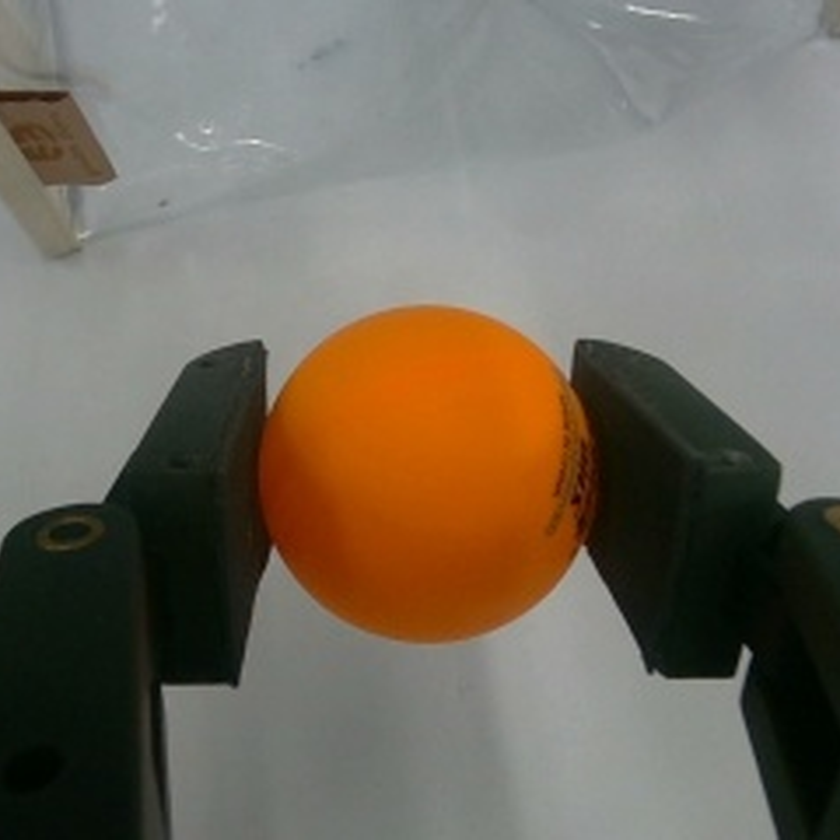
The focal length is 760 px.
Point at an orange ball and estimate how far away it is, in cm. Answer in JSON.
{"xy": [425, 449], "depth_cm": 8.5}
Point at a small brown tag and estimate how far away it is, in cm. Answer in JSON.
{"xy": [40, 113], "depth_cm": 15.8}
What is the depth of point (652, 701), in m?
0.172
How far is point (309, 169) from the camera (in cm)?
20.8
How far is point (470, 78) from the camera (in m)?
0.210
